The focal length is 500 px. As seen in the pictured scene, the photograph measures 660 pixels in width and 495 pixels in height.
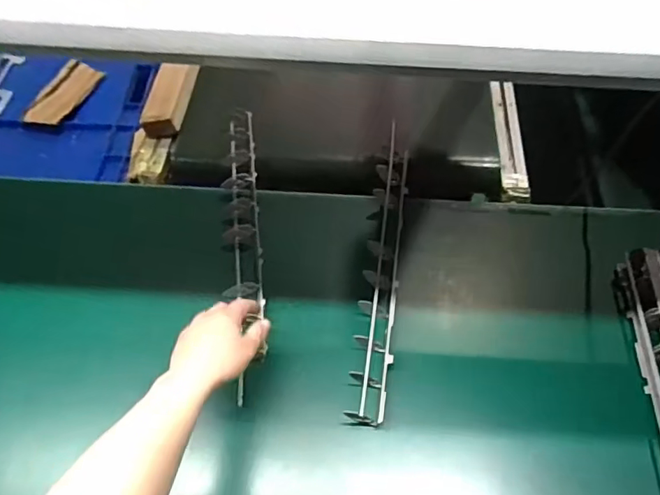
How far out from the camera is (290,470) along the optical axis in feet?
1.770

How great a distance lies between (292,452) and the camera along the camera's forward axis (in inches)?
21.68

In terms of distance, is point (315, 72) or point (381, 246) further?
point (315, 72)

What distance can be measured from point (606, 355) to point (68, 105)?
945 mm

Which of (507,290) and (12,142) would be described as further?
(12,142)

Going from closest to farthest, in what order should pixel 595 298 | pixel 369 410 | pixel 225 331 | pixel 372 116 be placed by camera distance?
pixel 225 331 < pixel 369 410 < pixel 595 298 < pixel 372 116

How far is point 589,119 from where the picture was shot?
185.4 centimetres

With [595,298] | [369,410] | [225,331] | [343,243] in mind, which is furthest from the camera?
[343,243]

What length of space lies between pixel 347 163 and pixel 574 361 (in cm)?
44.0

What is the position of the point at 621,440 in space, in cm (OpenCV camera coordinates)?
(33.1, 21.8, 52.2)

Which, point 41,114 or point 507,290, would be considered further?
point 41,114

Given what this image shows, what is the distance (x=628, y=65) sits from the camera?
0.326m

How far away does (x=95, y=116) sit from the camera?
952mm

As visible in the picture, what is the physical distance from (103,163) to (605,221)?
79.7cm

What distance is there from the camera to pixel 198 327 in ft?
1.607

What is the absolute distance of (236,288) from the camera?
64.5cm

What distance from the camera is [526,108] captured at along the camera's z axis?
205.7 centimetres

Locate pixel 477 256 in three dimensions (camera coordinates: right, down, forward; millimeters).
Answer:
(205, 15, 684)

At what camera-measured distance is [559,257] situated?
68.2 centimetres

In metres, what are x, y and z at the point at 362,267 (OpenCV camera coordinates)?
(0.044, 0.029, 0.650)

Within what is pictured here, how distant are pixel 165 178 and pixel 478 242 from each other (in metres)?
0.477

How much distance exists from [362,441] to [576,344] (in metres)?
0.290

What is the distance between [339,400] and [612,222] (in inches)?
18.66
